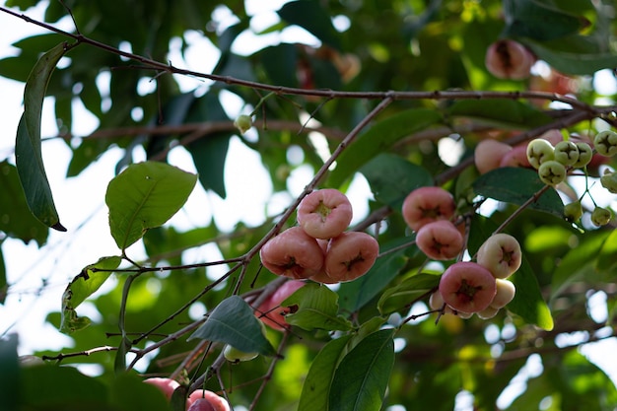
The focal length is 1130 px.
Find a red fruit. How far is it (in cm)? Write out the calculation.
Position in the image: (293, 254)
Edge pixels: (259, 251), (322, 257)
Apparent size = √((322 − 259)² + (257 − 251)²) = 63 px
True size ≈ 4.1 cm
Depth = focal length × true size / apparent size = 1130 × 4.1 / 63 = 73.5 cm
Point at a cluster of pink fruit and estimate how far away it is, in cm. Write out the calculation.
Position in the image: (449, 244)
Edge pixels: (412, 191), (500, 308)
Apparent size = √((500 − 412)² + (308 − 191)²) = 146 px
True size ≈ 10.0 cm
Depth = focal length × true size / apparent size = 1130 × 10.0 / 146 = 77.4 cm
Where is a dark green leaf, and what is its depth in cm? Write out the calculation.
Position in the image: (379, 141)
Edge pixels: (327, 181), (435, 110)
Apparent size = √((435 − 327)² + (181 − 110)²) = 129 px
True size ≈ 10.9 cm
Depth = focal length × true size / apparent size = 1130 × 10.9 / 129 = 95.5 cm
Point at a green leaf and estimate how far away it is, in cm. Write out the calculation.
Position in the image: (33, 141)
Edge pixels: (36, 216), (46, 52)
Apparent size = √((46 − 36)² + (216 − 52)²) = 164 px
True size ≈ 10.8 cm
Depth = focal length × true size / apparent size = 1130 × 10.8 / 164 = 74.4 cm
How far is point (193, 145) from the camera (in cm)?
111.7
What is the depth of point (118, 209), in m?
0.754
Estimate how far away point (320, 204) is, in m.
0.738
